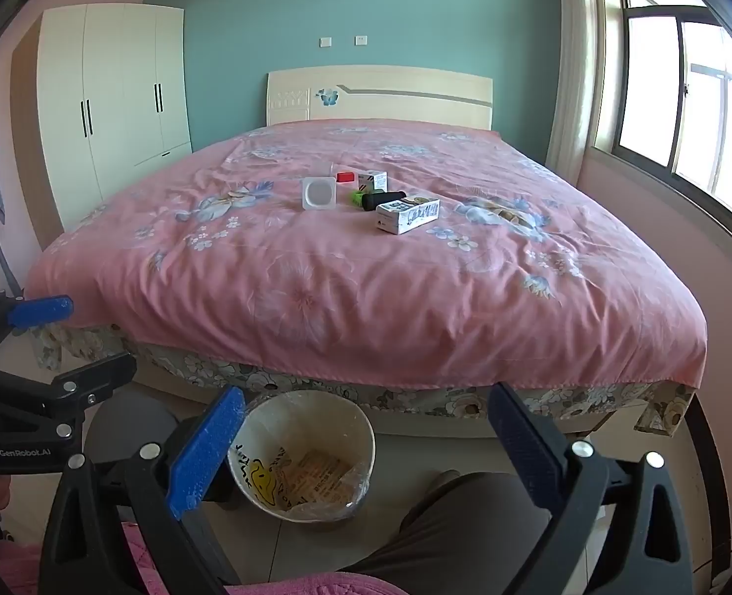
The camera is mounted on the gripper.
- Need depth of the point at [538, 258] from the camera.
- 44.5 centimetres or so.
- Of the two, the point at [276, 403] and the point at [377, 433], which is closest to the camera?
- Should be the point at [276, 403].
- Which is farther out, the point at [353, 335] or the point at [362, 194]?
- the point at [362, 194]
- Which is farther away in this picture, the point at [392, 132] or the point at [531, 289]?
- The point at [392, 132] is more distant.
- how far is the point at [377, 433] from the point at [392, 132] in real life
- 154.8 centimetres or so.
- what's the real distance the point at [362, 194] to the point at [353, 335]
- approx 32.6 centimetres
